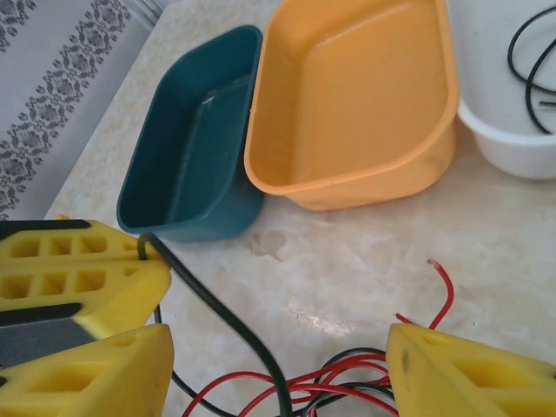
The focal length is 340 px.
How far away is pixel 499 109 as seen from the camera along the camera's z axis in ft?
0.821

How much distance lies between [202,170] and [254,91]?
0.434ft

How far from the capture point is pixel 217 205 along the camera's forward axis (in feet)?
0.921

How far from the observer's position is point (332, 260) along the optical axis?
0.278 m

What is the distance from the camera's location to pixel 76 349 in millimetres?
75

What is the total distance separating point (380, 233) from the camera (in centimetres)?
26.5

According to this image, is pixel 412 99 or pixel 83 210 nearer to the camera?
pixel 412 99

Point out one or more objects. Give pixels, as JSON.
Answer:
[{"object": "held black cable", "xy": [222, 316]}]

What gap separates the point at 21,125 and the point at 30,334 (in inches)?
26.08

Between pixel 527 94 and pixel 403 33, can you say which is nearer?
pixel 527 94

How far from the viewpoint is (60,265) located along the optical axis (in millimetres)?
130

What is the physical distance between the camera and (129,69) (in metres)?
0.743

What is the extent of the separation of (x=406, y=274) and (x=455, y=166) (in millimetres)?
90

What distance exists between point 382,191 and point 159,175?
274 mm

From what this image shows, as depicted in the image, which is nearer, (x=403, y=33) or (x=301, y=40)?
(x=403, y=33)

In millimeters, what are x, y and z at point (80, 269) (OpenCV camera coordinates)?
(-76, 22, 131)

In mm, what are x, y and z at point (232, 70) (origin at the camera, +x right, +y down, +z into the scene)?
(-58, -178, 430)

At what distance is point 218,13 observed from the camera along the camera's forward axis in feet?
1.889
